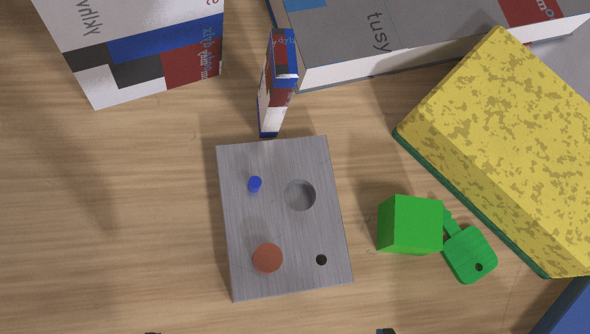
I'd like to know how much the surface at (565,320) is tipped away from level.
1 degree

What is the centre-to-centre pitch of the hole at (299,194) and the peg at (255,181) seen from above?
2 cm

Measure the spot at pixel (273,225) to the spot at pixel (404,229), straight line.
6 cm

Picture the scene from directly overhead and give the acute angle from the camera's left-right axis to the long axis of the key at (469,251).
60 degrees

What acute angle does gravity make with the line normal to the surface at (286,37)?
0 degrees

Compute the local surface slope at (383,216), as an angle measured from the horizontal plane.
90 degrees

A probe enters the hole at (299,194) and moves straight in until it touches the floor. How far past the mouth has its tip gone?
1 cm

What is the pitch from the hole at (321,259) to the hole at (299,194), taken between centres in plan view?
3 cm

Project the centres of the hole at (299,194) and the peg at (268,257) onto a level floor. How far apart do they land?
3 cm

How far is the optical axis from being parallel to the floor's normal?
20 degrees

